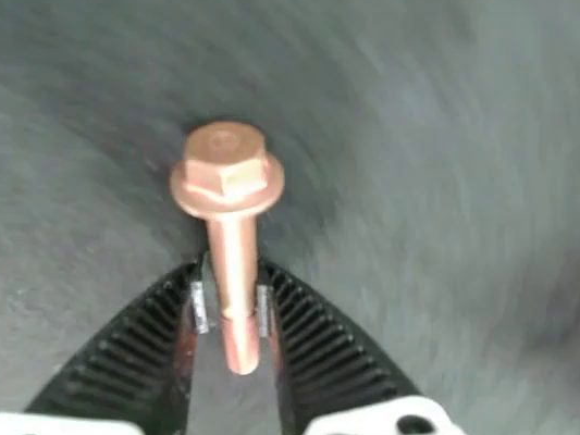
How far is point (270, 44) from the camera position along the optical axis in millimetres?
96

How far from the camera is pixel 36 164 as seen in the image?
0.357ft

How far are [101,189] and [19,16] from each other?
41 mm

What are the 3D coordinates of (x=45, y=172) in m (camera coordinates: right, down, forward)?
(-0.055, -0.010, 0.111)

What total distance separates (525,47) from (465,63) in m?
0.01

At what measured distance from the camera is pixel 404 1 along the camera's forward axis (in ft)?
0.30

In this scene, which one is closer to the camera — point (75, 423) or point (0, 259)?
point (75, 423)

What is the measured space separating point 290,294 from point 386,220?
0.112 feet

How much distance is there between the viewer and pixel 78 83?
0.310 feet

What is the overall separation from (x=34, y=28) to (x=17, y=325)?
102 millimetres

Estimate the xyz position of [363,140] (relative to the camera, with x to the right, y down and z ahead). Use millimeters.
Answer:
(17, -18, 114)

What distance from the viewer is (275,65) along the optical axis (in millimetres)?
99

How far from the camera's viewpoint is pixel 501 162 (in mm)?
114

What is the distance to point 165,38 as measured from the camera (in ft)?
0.30

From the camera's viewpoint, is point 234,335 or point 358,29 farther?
point 234,335

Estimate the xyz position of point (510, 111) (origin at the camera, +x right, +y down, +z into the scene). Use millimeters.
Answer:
(46, -22, 105)

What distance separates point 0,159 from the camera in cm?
10.7

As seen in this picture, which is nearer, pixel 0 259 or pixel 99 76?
pixel 99 76

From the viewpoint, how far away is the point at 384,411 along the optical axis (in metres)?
0.08

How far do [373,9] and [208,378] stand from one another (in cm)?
12.6
